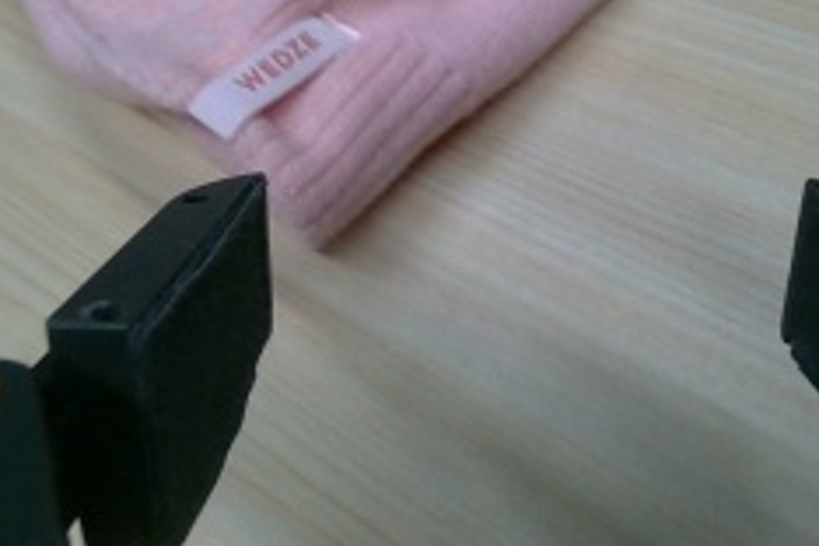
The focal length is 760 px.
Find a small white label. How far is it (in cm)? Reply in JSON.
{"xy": [274, 71], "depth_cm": 14.9}
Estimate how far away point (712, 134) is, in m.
0.153
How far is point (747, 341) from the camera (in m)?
0.130
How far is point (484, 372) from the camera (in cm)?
13.4
